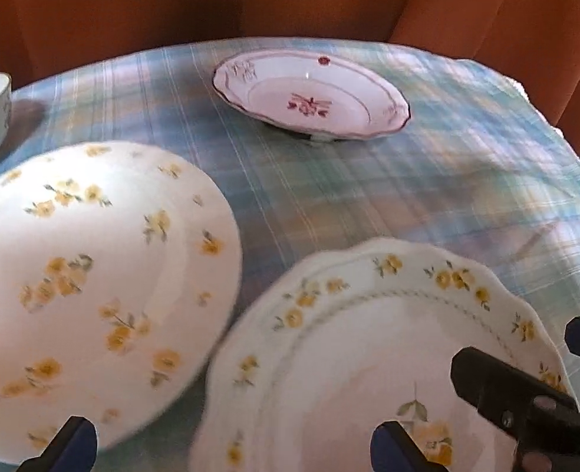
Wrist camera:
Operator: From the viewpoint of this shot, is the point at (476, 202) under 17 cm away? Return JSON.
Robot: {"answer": false}
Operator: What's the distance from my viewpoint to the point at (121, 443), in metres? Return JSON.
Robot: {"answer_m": 0.135}
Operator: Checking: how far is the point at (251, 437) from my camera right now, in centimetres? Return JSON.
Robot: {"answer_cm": 13.4}
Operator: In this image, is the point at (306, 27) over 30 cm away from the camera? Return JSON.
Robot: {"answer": true}
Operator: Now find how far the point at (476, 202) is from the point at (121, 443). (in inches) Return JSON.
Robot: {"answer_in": 12.4}
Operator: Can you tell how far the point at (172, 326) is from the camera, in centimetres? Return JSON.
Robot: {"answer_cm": 14.6}
